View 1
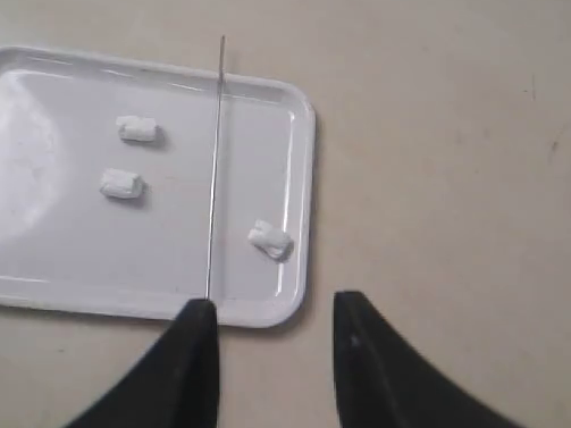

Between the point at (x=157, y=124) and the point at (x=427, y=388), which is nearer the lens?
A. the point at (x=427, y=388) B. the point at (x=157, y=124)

A.

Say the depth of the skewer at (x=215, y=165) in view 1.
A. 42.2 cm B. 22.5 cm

A.

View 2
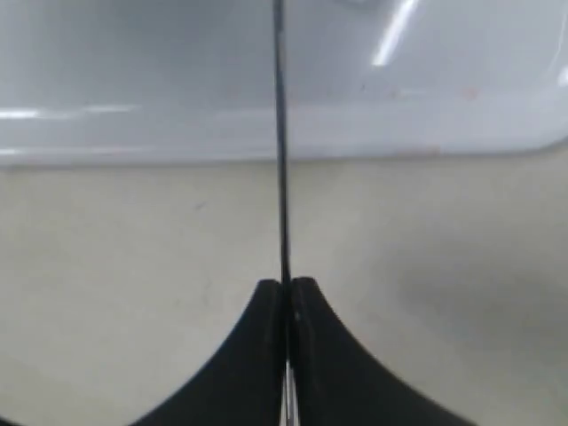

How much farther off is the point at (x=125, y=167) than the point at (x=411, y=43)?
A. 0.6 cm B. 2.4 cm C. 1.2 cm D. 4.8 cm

B.

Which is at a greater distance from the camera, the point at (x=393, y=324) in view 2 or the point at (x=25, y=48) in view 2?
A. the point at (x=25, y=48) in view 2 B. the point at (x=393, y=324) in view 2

B.

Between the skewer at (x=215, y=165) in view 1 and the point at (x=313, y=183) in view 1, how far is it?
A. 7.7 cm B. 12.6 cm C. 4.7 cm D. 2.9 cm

A.

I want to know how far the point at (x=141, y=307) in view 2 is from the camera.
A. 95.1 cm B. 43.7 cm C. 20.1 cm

C.

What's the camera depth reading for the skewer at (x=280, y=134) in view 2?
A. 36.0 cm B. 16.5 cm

B.

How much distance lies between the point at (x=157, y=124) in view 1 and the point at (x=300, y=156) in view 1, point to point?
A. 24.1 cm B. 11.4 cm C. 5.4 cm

B.

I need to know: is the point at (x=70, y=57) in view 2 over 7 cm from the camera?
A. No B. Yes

B.

